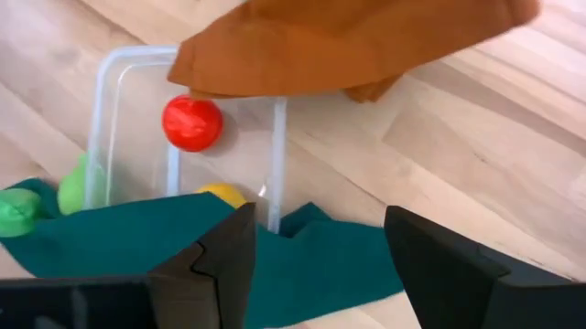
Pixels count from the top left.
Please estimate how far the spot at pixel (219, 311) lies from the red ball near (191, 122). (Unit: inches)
9.1 inches

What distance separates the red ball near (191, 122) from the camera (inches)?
10.6 inches

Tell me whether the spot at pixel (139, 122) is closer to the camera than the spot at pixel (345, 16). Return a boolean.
false

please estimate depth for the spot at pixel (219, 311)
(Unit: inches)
2.5 inches

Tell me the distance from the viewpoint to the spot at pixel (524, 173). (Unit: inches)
10.2 inches

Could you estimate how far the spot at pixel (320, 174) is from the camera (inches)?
11.4 inches

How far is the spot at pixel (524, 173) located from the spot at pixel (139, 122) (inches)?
15.1 inches

